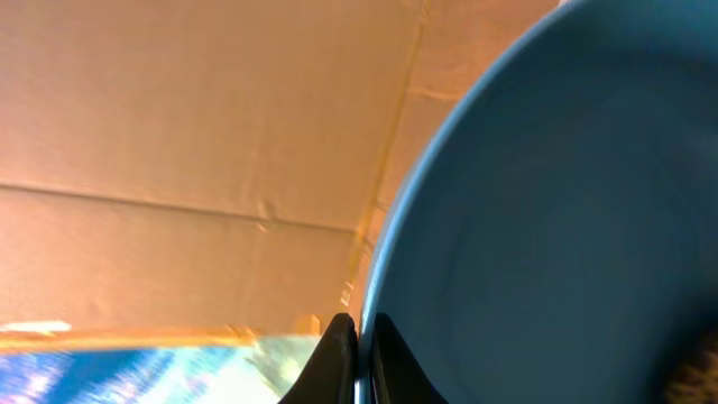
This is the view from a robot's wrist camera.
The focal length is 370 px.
the surface at (x=358, y=205) distance to camera - 0.64 metres.
the surface at (x=208, y=54) depth from viewpoint - 0.47 metres.
range to the surface at (x=426, y=35) - 0.59 metres.
estimated 3D distance, the surface at (x=461, y=267) to the surface at (x=426, y=35) - 0.55 metres.
distance from camera to the surface at (x=461, y=267) - 0.13 metres.
the surface at (x=48, y=67)–the surface at (x=358, y=205) distance - 0.45 metres.
the surface at (x=277, y=109) camera distance - 0.53 metres.
